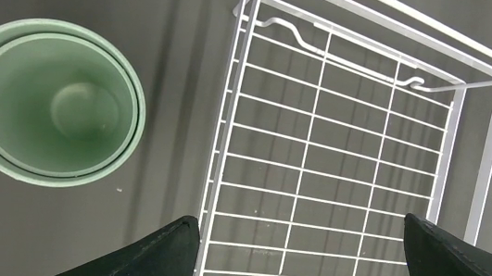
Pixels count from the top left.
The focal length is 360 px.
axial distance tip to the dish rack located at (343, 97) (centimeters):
24
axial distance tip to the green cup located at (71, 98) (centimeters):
16
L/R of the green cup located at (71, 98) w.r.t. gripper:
left
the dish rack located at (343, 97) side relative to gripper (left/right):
right
